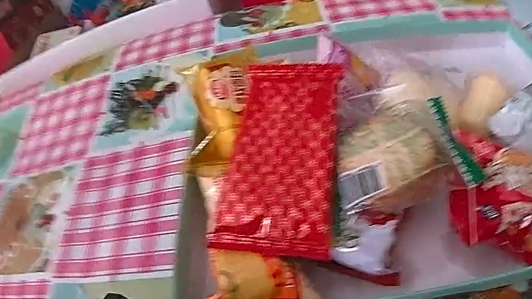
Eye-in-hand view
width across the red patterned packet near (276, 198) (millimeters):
54
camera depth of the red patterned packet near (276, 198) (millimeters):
177
